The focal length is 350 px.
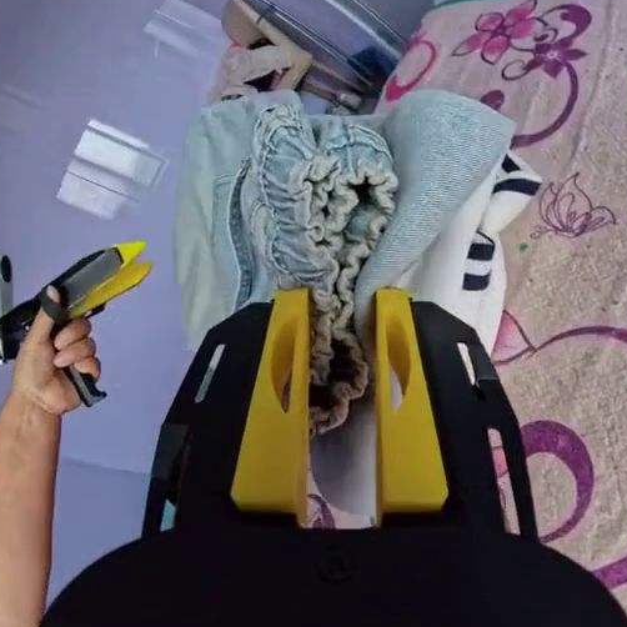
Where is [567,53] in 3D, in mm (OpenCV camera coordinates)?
(272, -283, 252)

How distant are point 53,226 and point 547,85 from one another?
2414mm

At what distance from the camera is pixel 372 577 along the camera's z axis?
1.74 inches

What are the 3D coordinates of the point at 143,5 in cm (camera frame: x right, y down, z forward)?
(-112.4, -187.9, 153.8)

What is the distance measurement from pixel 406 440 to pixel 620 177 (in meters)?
0.292

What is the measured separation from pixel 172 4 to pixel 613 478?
8.947 feet

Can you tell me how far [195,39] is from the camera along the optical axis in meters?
1.757

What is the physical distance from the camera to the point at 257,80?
163.8cm

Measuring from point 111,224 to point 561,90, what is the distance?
90.06 inches

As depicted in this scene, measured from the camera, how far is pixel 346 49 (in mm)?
1564

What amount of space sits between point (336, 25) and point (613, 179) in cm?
179.8

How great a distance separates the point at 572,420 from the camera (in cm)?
20.2

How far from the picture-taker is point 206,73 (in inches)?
73.55

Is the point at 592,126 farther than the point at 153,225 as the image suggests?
No

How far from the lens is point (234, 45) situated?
1.744 metres

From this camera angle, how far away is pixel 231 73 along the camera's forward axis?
1.695m

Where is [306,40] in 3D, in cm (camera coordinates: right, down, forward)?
(-6.9, -146.8, 156.2)

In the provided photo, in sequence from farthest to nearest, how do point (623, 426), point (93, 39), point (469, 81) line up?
point (93, 39)
point (469, 81)
point (623, 426)

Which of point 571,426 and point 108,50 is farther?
point 108,50

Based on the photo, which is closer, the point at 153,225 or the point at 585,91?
the point at 585,91

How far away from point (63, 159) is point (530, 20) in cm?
234.2

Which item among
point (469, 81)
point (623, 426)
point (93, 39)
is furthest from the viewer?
point (93, 39)

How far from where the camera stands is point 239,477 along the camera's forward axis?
6.6cm
